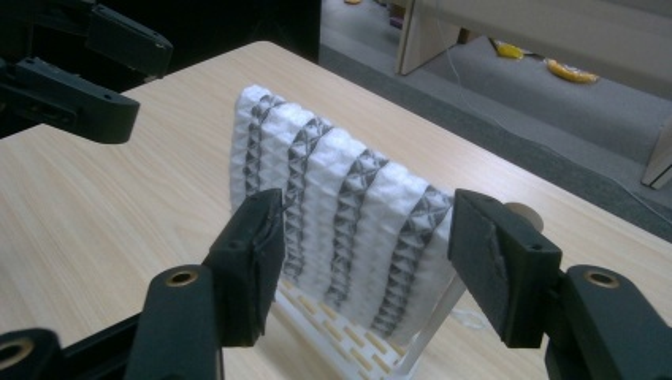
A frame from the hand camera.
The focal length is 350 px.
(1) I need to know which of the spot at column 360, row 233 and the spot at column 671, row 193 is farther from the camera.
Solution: the spot at column 671, row 193
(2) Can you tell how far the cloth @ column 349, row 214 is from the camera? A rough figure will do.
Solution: 17 cm
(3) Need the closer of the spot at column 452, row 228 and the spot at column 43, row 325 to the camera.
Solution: the spot at column 452, row 228
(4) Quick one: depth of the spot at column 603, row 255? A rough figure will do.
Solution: 36 cm
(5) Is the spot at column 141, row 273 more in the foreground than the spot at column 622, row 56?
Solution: yes
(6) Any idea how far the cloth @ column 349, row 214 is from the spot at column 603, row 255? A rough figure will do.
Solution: 34 cm
